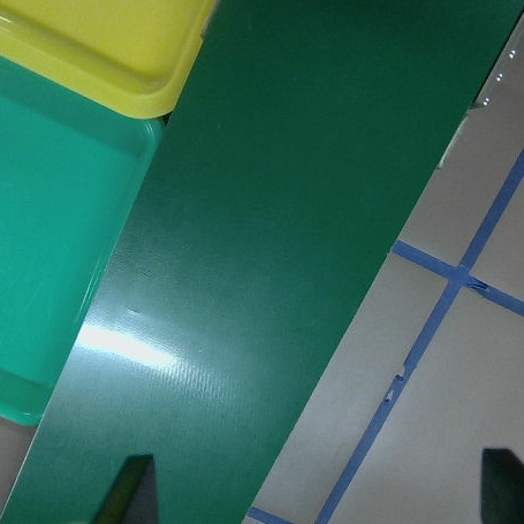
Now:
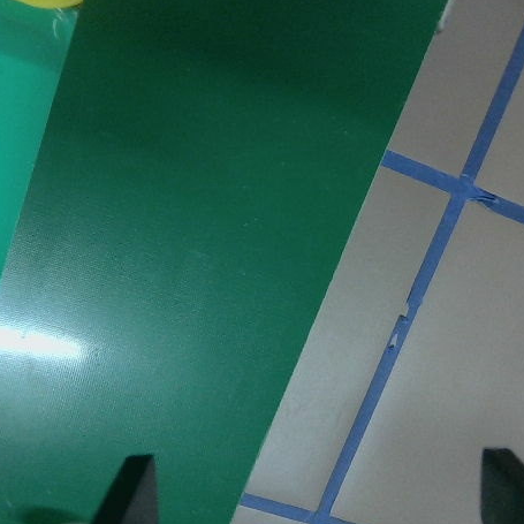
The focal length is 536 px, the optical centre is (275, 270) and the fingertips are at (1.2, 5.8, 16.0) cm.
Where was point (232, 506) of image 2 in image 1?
[243, 510]
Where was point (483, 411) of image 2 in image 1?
[462, 464]
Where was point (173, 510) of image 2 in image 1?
[192, 511]
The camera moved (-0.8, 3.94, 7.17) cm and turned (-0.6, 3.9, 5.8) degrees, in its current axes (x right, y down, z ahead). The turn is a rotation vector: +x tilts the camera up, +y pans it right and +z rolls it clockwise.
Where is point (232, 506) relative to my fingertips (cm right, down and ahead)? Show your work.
Same point in image 1: (243, 510)
Lens distortion: small, but the shift is too small to rely on once the turn is undone
Estimated depth ≈ 28.6 cm
Right of the camera = (x − centre x) × depth ÷ focal length = (232 − 275) × 28.6 ÷ 536 = -2.3 cm
Down from the camera = (y − centre y) × depth ÷ focal length = (506 − 270) × 28.6 ÷ 536 = 12.6 cm
Offset = (right, down, depth) − fingertips = (-2.3, 12.6, 28.6) − (1.2, 5.8, 16.0) = (-3.5, 6.8, 12.6) cm
Would closing now pinch that exact spot? no
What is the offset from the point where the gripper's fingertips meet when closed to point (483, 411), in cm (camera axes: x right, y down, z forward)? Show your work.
Same point in image 1: (462, 464)
Lens distortion: small
Corrected for the turn = (462, 464) rotated by (0.6, -3.9, -5.8) degrees = (439, 436)
Parallax in x = 439 − 483 = -44 px
Pixels from centre = 439 − 275 = 164 px
Depth = (focal length × move right − pixels from centre × move ahead) ÷ parallax = (536 × (-0.8) − 164 × 7.17) ÷ (-44) = (-428.8 − 1175.88) ÷ (-44) = -1604.68 ÷ (-44) = 36.5 cm
Right of the camera = (x − centre x) × depth ÷ focal length = (483 − 275) × 36.5 ÷ 536 = 14.2 cm
Down from the camera = (y − centre y) × depth ÷ focal length = (411 − 270) × 36.5 ÷ 536 = 9.6 cm
Offset = (right, down, depth) − fingertips = (14.2, 9.6, 36.5) − (1.2, 5.8, 16.0) = (13.0, 3.8, 20.5) cm
Would closing now pinch that exact spot? no
